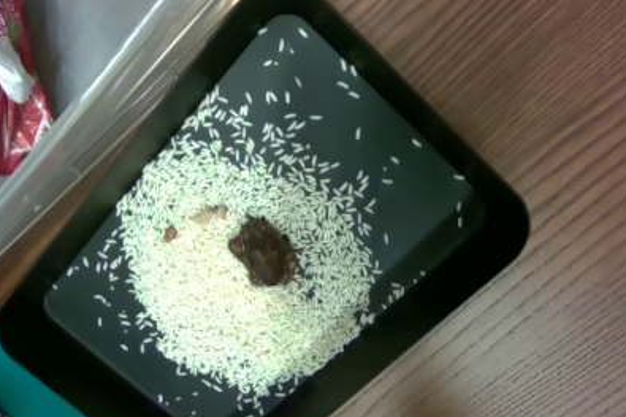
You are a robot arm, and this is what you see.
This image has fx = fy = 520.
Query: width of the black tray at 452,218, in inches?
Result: The width across the black tray at 452,218 works out to 10.9 in.
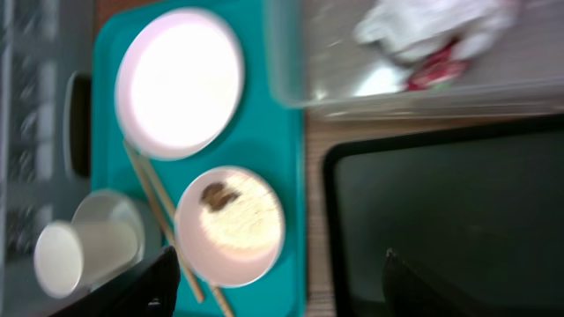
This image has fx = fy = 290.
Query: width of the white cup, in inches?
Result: The width across the white cup works out to 2.8 in.
